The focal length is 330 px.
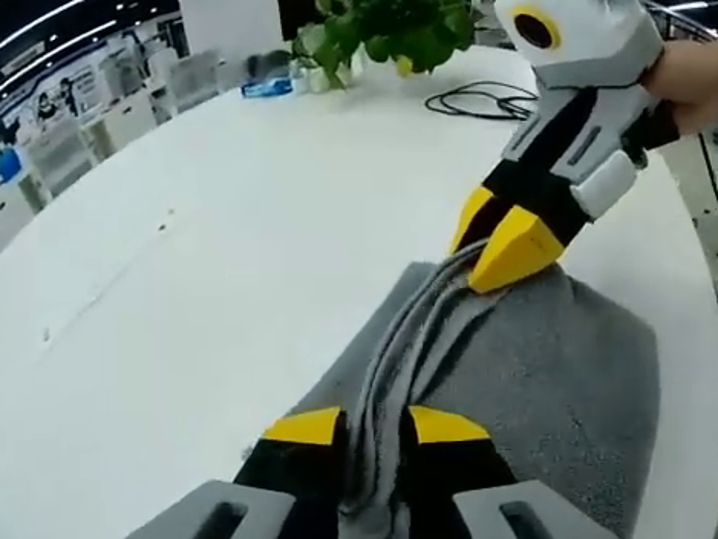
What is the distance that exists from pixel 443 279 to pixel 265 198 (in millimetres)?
255

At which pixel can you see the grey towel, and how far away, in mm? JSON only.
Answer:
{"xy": [551, 380], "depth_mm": 122}

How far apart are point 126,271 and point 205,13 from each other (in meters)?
3.63

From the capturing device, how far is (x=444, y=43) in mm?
467

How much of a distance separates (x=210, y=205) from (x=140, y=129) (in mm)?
2353

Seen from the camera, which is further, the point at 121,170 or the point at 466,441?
the point at 121,170

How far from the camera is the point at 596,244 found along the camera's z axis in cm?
24.5

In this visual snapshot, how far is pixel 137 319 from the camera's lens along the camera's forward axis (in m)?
0.24

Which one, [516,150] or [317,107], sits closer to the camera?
[516,150]

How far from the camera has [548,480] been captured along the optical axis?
0.09 metres

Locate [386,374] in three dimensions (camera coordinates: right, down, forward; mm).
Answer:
(11, 45, 133)

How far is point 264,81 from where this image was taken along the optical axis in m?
0.71

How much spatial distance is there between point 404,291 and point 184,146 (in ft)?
1.90

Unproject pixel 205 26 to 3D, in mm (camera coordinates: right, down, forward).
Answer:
(-1694, -2511, 2422)

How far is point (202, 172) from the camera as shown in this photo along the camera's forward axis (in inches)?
17.06

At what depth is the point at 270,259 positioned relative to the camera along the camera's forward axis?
27.4cm

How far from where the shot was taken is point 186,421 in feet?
0.57

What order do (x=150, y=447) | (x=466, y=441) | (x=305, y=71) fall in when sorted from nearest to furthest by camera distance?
(x=466, y=441)
(x=150, y=447)
(x=305, y=71)
